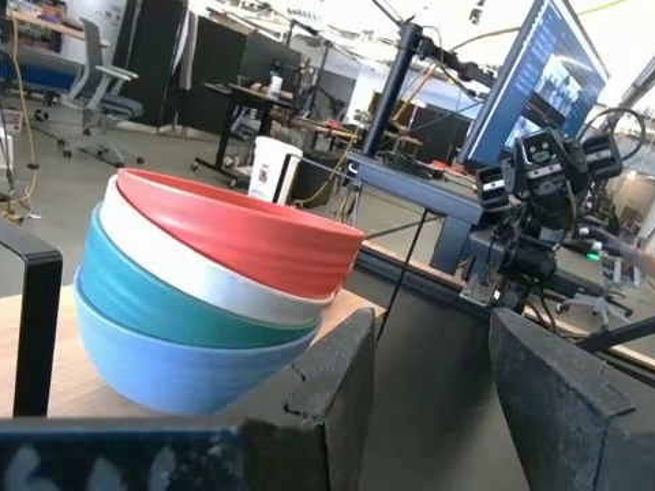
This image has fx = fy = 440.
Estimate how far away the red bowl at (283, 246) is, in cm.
23.3
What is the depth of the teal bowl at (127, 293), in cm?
22.2
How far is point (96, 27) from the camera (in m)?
3.067
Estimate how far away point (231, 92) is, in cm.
383.8
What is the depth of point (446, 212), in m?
1.202
